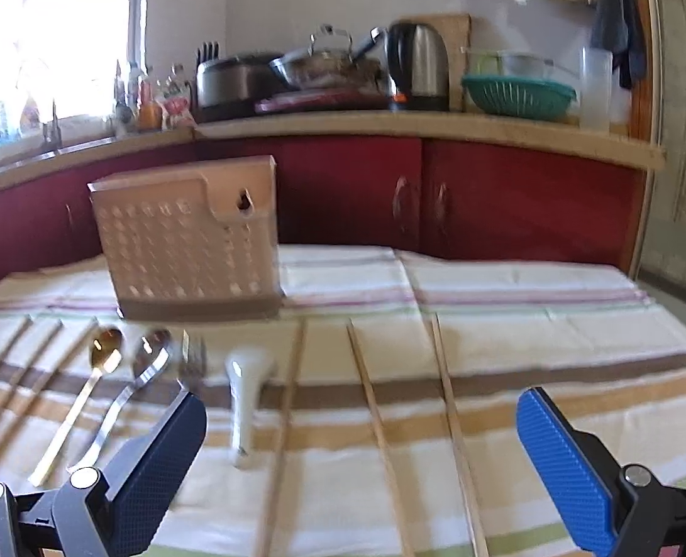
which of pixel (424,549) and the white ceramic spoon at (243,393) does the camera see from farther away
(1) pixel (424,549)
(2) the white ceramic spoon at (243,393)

(2)

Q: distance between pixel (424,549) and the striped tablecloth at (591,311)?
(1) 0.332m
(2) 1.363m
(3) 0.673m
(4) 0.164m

(1)

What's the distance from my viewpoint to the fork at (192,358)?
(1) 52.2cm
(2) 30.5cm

(2)

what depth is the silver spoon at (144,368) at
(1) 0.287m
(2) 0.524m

(1)

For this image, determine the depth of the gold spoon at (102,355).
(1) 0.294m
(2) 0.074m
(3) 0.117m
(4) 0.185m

(1)

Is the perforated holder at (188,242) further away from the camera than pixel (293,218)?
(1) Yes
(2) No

(2)

